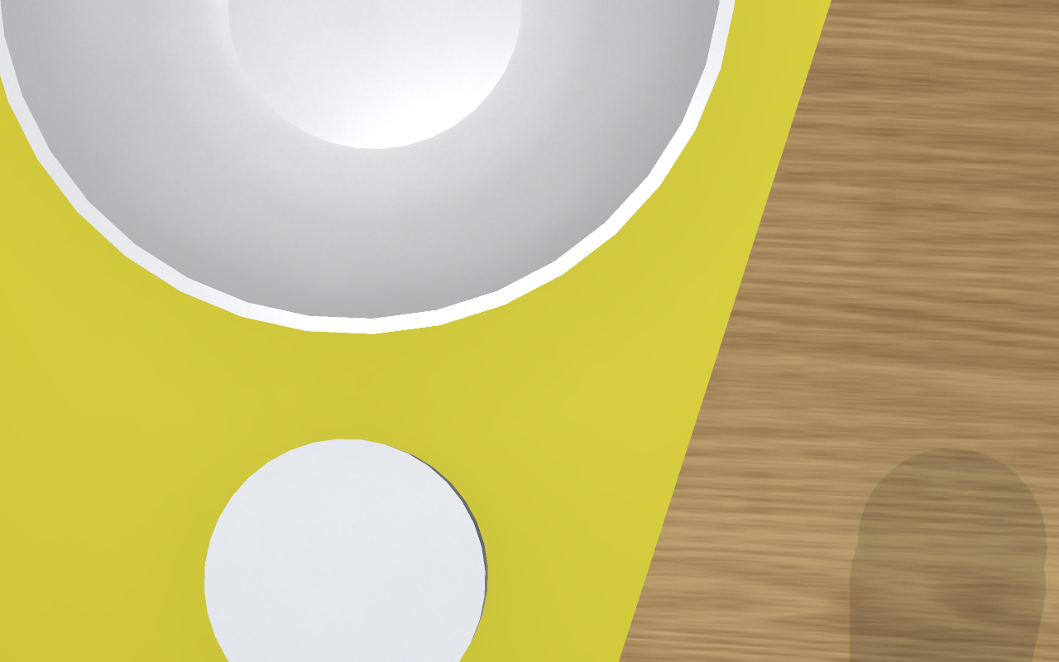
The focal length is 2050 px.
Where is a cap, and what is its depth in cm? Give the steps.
Position in the image: (346, 560)
Edge pixels: (208, 550), (485, 550)
Size in the image = 485 - 208 = 277 px
Actual size ≈ 5.6 cm
Depth = focal length · actual size / size in the image = 2050 · 5.6 / 277 = 41.4 cm
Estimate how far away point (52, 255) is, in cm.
44.4
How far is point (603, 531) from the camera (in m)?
0.438
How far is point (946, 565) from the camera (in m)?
0.937
